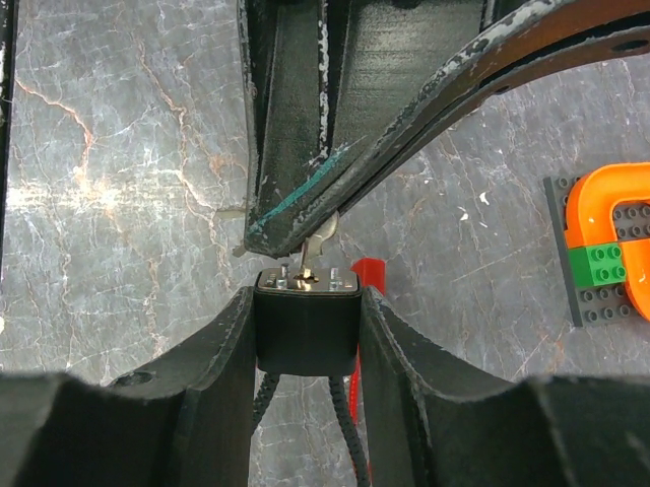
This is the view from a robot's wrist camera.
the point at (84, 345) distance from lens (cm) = 27.6
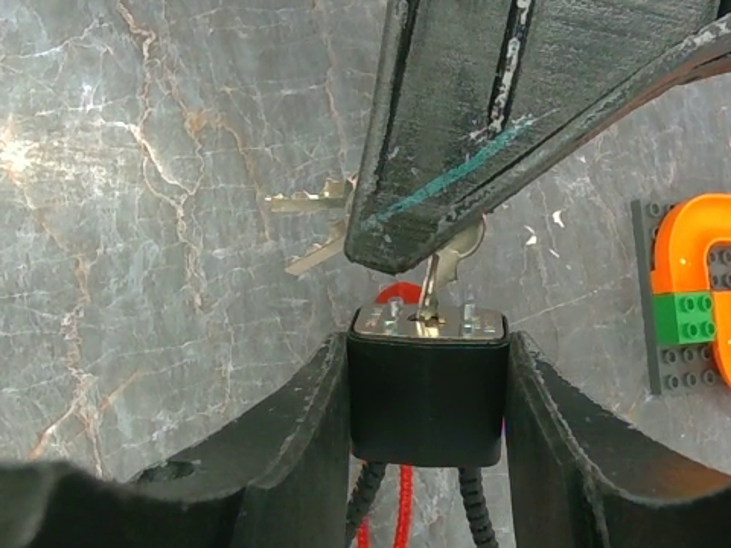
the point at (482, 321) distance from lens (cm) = 13.8
